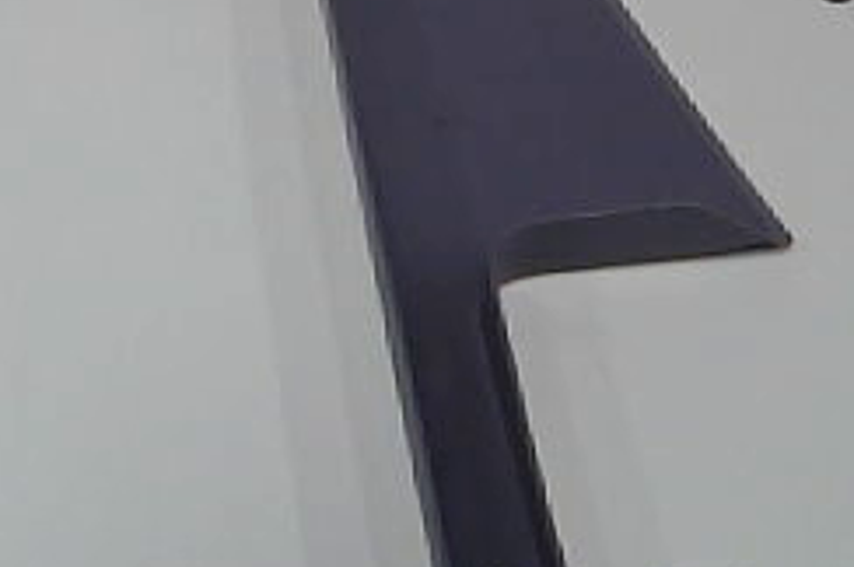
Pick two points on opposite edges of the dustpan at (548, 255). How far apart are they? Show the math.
Actual size ≈ 11.4 cm
Endpoints: (378, 289), (773, 211)
Apparent size = √((773 − 378)² + (289 − 211)²) = 403 px
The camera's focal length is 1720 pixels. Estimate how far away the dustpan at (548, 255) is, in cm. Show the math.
Distance = focal length × actual size / apparent size = 1720 × 11.4 / 403 = 48.7 cm
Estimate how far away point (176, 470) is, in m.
0.44
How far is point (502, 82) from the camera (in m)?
0.52
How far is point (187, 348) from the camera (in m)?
0.47
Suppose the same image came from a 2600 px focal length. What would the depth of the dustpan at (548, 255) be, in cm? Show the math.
Distance = focal length × actual size / apparent size = 2600 × 11.4 / 403 = 73.5 cm
